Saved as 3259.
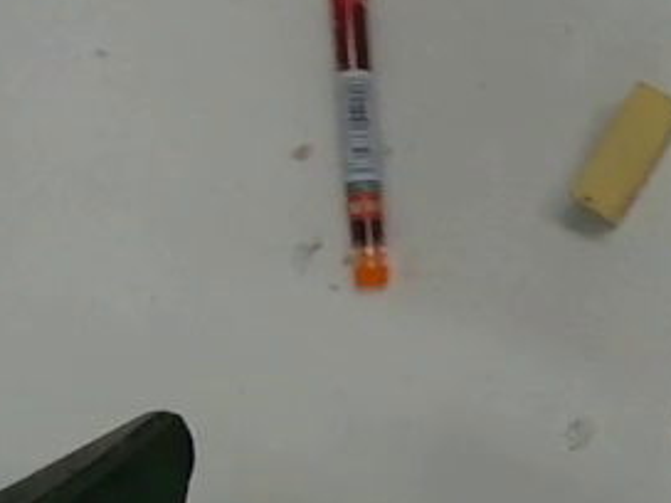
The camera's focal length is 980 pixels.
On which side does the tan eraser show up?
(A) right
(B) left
A
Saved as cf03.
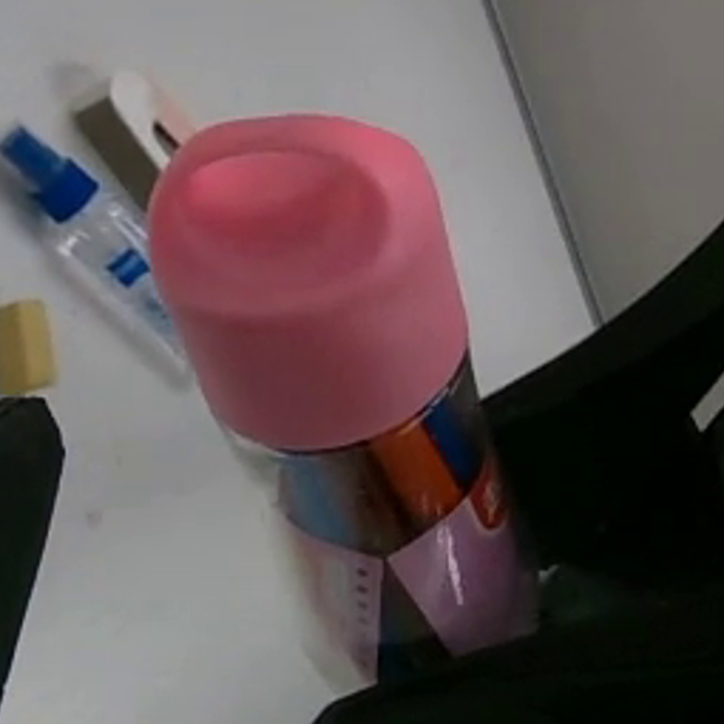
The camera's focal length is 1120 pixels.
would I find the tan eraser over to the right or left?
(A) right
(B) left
B
